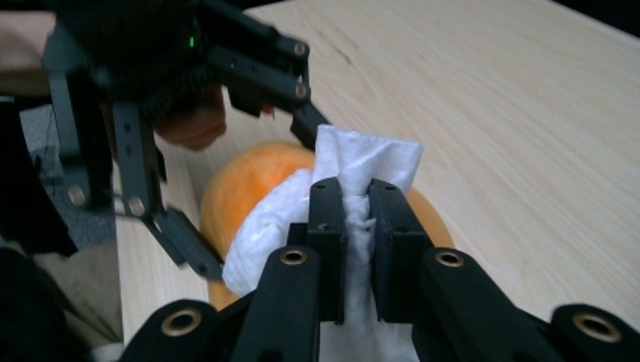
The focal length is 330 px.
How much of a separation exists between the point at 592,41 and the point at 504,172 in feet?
0.900

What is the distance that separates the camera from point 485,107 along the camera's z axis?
0.321 metres

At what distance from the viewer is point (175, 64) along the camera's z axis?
0.145 metres

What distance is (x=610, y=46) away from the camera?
38.8cm

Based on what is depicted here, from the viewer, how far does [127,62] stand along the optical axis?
0.457 ft

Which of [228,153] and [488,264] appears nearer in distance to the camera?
[488,264]

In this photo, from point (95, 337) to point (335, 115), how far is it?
0.929ft

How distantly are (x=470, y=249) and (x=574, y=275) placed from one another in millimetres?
65

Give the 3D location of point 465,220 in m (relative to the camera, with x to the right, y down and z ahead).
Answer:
(0.107, 0.029, 0.239)

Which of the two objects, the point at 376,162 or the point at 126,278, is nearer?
the point at 376,162

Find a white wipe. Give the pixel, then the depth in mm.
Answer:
(358,168), 108 mm

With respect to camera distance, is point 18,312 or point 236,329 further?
point 18,312

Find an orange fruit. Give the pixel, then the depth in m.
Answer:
(246, 184), 0.112 m

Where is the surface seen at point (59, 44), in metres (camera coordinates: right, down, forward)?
(-0.111, -0.058, 0.139)

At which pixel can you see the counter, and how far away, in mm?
[489,113], 314 mm

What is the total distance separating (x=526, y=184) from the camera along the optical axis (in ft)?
0.847

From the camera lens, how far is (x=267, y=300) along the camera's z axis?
0.056 m

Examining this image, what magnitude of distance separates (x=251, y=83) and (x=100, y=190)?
7.8cm

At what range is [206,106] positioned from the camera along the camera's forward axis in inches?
6.97

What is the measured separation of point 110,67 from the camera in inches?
5.42
